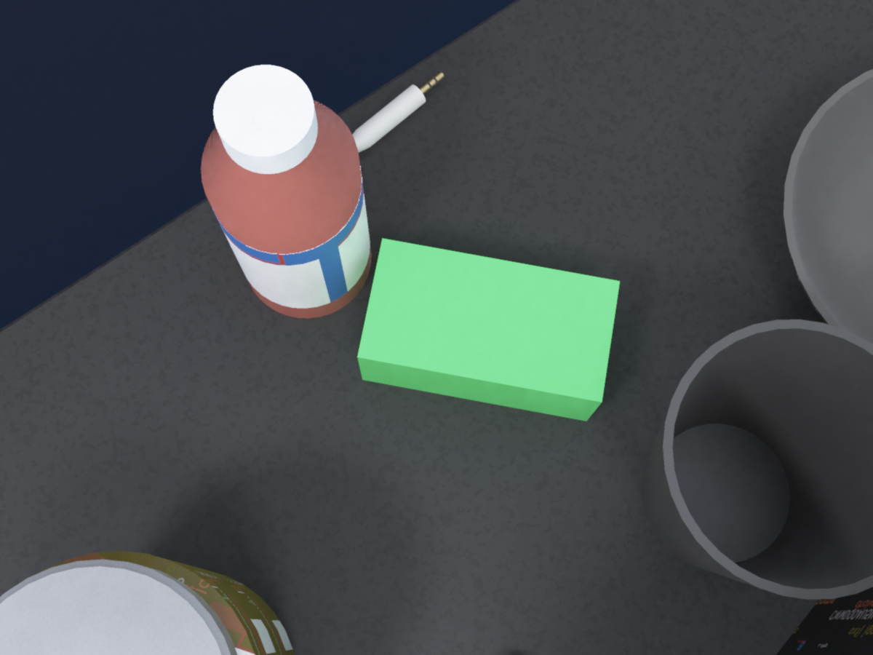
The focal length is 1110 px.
Depth check: which is nearer the camera, the bottle at (287, 193) or the plug at (393, 113)?
bottle

Say the depth of the block at (488, 330). [inches] Just the number.
16.3

Seen from the camera, which is farther off, pixel (688, 86) or pixel (126, 645)?
pixel (688, 86)

